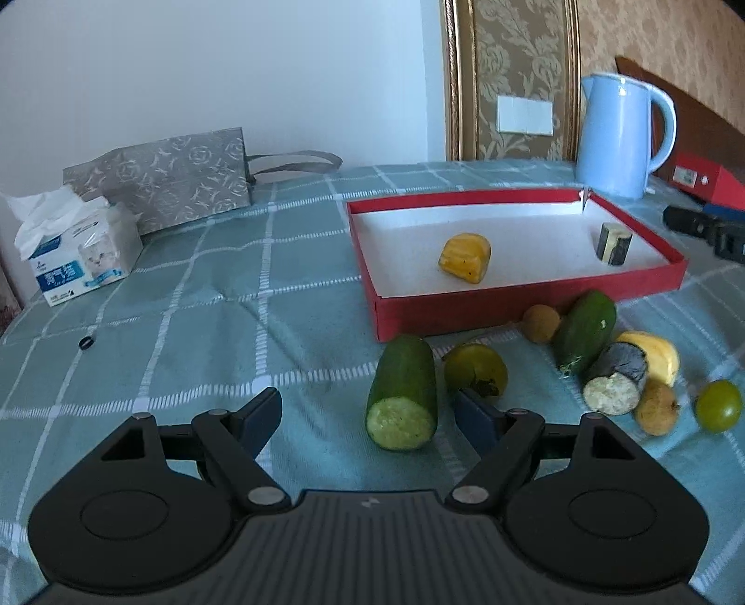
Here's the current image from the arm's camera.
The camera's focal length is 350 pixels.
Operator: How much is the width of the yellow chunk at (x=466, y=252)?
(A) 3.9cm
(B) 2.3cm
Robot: A
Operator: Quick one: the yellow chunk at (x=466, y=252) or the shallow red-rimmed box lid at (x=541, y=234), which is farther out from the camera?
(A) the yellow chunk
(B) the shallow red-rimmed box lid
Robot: B
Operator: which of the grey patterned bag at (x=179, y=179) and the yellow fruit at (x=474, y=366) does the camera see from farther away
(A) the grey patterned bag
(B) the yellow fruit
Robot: A
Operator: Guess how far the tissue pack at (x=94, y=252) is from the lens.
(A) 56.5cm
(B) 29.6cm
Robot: B
